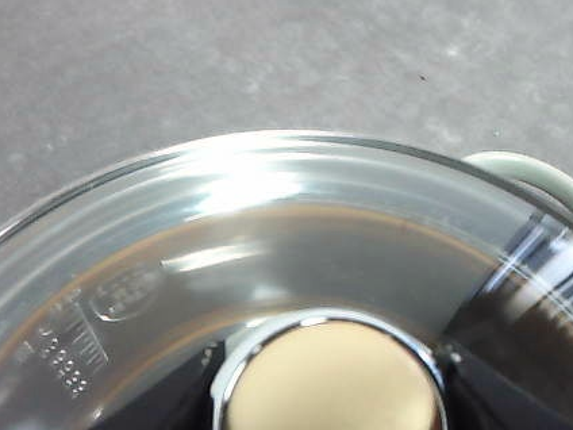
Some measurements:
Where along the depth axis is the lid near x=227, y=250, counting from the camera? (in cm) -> 18.2
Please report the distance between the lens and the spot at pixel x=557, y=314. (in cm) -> 16.5
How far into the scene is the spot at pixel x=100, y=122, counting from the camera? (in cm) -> 41.5
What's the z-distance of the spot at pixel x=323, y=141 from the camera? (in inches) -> 7.5
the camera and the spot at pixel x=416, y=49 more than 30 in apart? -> no
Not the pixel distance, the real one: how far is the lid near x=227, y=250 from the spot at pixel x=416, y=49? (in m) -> 0.334
